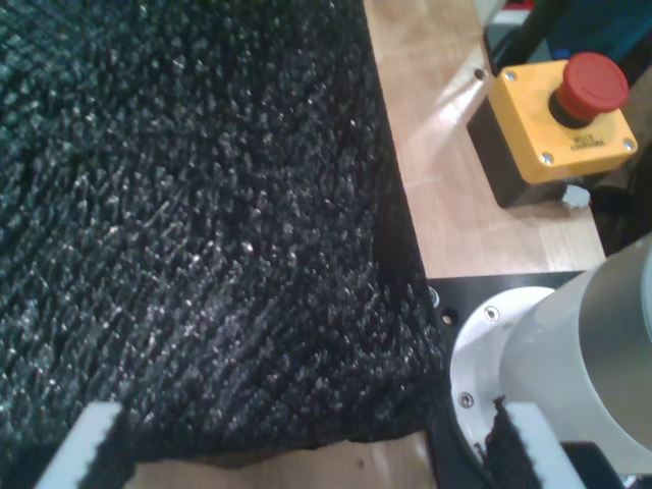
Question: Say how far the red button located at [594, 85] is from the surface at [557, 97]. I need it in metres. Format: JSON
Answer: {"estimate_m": 0.023}

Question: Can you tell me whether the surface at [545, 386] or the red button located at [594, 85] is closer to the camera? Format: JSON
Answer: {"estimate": "surface at [545, 386]"}

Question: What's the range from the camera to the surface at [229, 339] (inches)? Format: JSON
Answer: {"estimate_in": 9.8}

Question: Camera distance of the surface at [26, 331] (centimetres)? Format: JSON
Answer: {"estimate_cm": 23.5}

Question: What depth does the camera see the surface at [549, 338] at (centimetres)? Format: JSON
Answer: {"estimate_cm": 29.4}

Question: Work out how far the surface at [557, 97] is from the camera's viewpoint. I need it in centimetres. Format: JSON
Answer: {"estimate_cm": 36.2}

